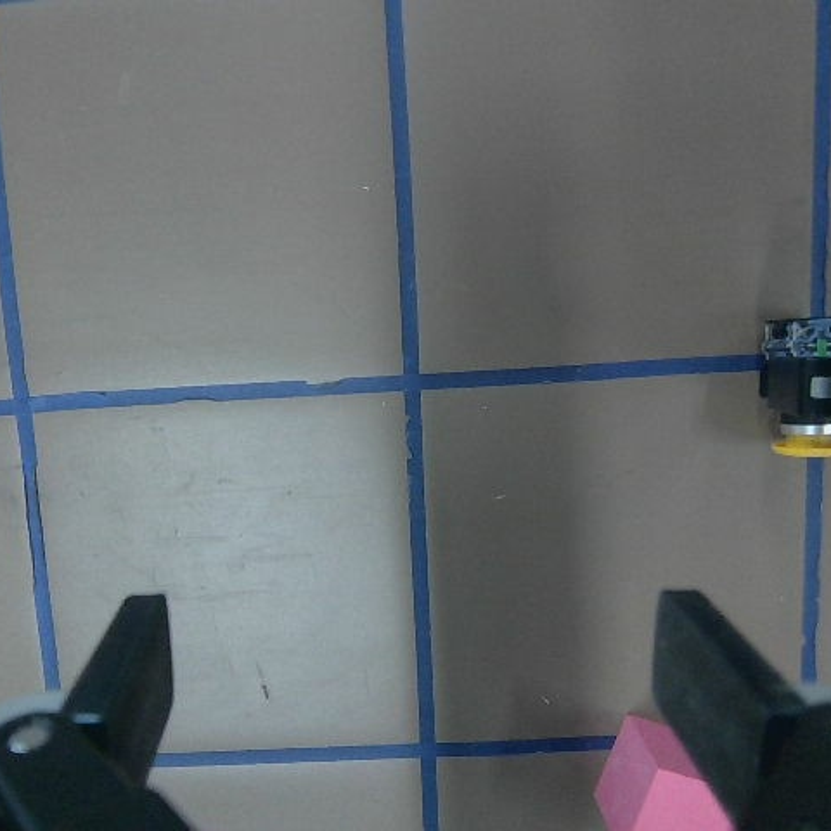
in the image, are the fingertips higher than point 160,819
Yes.
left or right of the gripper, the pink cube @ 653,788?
Confirmed: right.
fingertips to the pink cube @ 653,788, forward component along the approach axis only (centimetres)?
Approx. 25.2 cm.
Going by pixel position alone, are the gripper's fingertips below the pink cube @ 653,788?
No.
